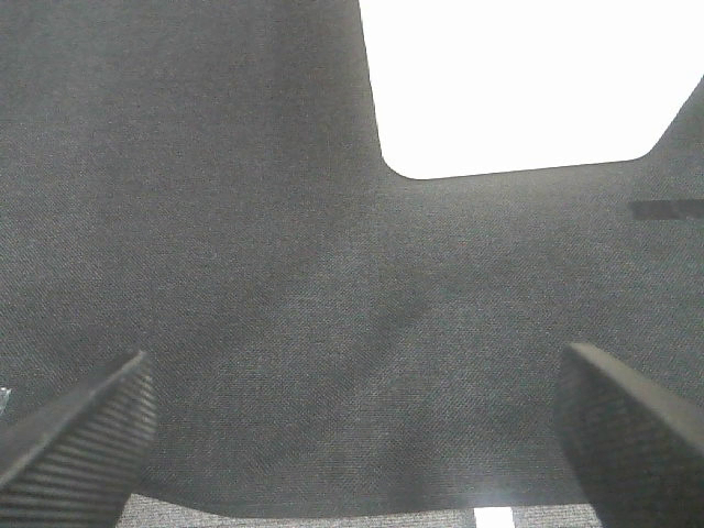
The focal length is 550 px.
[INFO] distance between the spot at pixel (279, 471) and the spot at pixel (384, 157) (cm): 24.1
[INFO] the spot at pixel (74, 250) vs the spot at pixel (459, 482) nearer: spot at pixel (459, 482)
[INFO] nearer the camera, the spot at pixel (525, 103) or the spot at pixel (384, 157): spot at pixel (525, 103)
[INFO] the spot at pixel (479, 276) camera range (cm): 37.9
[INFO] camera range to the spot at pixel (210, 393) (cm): 33.9
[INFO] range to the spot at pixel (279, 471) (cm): 31.4
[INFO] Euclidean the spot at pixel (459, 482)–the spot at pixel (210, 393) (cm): 15.5
